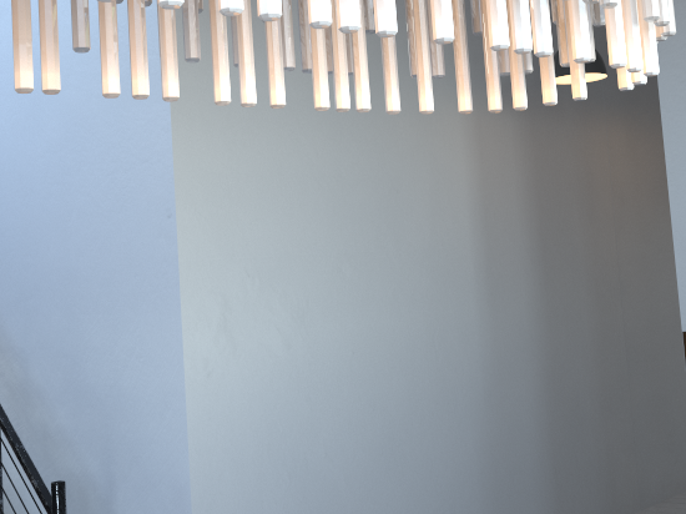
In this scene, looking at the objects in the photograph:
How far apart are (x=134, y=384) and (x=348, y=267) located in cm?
110

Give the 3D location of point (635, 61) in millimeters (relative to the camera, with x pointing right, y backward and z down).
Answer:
(211, -780, -141)

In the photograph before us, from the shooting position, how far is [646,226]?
23.4 ft

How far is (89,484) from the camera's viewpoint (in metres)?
4.86

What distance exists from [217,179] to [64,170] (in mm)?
812

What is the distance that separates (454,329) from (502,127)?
1.20 m

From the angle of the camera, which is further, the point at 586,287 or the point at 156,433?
the point at 586,287

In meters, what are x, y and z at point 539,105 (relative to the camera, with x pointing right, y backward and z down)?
(1.14, -6.32, -0.88)

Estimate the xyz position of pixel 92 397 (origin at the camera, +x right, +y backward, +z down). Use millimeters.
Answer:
(-1057, -4828, 589)

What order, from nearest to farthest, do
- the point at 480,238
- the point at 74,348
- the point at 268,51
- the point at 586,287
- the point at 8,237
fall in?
the point at 268,51, the point at 74,348, the point at 8,237, the point at 480,238, the point at 586,287

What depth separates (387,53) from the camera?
915mm

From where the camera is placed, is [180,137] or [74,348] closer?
[180,137]

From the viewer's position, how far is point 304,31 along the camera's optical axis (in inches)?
35.0

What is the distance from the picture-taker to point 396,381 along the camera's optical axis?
527 cm

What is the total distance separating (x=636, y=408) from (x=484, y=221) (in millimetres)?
1847

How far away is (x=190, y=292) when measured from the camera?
4.43 meters

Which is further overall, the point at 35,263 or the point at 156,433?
the point at 35,263

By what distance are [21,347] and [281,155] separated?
1522mm

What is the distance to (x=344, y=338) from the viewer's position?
16.5 feet

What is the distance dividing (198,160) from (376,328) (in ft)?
4.09

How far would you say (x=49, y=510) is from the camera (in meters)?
4.52

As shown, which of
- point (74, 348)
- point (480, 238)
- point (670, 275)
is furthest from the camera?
point (670, 275)

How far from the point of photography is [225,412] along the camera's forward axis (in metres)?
4.53
